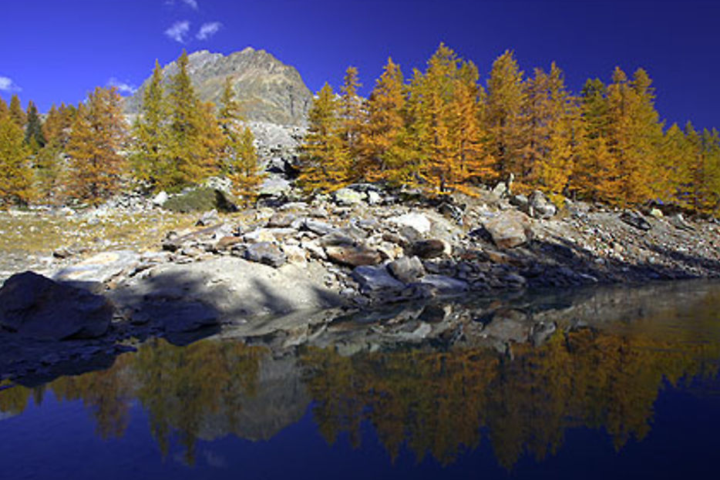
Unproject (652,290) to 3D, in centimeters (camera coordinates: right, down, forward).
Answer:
(1430, 250, 1784)

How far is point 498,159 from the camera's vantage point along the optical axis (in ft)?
96.9

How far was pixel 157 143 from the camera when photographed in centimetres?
3358

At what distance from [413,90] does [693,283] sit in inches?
881

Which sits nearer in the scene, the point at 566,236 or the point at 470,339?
the point at 470,339

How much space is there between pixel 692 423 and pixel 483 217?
19.9 meters

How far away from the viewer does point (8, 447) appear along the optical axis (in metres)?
4.57

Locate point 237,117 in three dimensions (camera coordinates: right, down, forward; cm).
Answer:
(-1396, -1387, 4094)

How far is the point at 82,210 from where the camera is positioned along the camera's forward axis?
2951 cm

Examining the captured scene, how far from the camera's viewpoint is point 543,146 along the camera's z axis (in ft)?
94.7

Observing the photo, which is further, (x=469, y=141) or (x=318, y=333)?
(x=469, y=141)

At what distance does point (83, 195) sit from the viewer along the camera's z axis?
32.1 meters

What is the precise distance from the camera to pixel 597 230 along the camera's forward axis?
25.6 meters

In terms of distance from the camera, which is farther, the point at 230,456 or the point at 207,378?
the point at 207,378

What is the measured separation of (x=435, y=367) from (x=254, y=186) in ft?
86.7

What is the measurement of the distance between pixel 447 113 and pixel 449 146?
2485 mm

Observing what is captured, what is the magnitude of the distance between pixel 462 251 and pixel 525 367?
12.5 meters

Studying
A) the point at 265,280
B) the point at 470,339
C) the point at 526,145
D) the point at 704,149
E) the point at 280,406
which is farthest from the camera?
the point at 704,149

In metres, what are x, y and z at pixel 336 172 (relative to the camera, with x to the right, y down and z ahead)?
(-1.83, -5.15, 27.85)

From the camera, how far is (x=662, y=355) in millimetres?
7676

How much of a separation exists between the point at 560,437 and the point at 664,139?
44.0m

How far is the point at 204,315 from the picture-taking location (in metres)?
11.1

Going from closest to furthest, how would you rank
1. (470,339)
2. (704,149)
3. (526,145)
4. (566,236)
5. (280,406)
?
(280,406), (470,339), (566,236), (526,145), (704,149)
